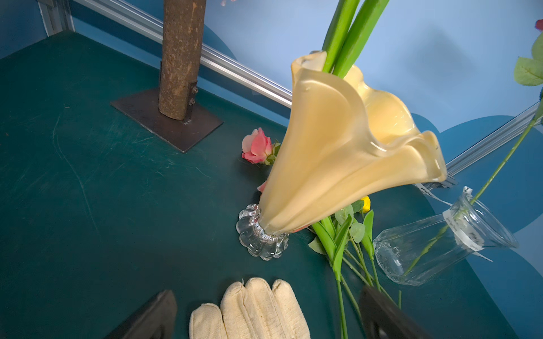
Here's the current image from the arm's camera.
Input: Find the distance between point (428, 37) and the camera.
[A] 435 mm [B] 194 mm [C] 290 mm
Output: [A]
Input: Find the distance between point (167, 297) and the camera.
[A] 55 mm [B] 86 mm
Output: [B]
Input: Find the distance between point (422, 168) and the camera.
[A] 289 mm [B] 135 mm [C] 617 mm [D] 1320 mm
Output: [B]
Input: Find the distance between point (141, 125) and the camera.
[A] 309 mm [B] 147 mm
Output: [A]
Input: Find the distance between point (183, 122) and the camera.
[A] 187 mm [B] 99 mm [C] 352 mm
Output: [C]
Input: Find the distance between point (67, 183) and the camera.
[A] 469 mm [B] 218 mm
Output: [B]
